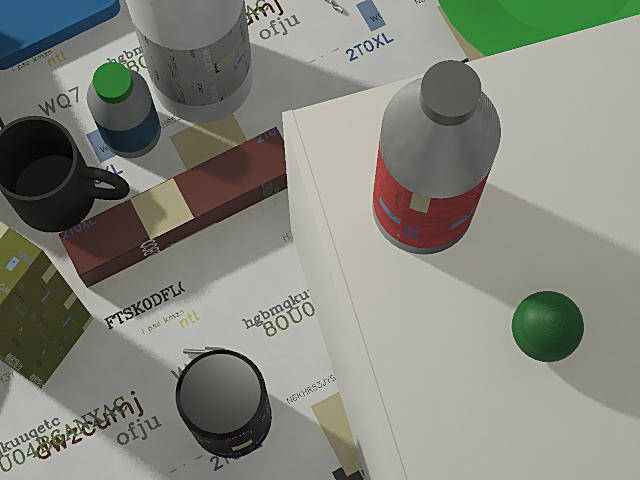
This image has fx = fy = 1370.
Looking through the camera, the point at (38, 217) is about 1105 mm away.
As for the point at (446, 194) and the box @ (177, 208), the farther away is the box @ (177, 208).
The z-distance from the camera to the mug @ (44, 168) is 1159 mm.
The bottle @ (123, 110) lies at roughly 1080 mm from the camera.
